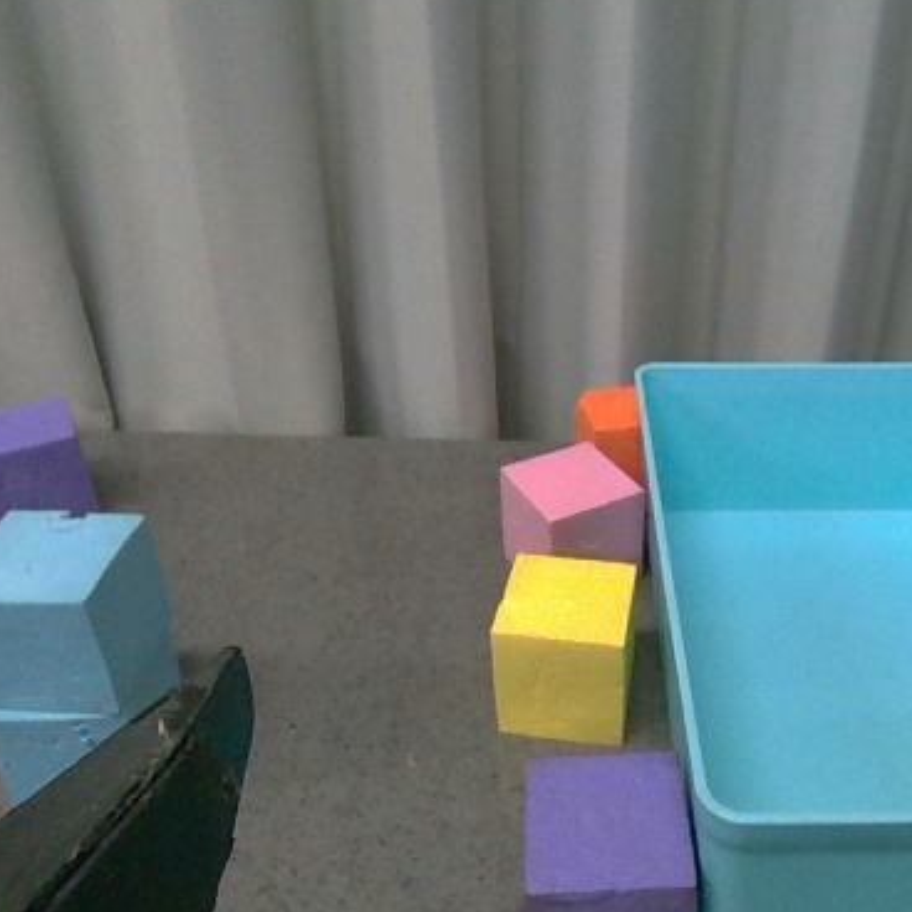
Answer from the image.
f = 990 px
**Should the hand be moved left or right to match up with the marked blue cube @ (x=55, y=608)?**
left

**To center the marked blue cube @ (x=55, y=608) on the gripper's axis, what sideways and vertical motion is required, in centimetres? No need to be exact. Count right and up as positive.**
-20, -17

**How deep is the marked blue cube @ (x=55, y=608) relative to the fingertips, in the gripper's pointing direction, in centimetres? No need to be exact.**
22

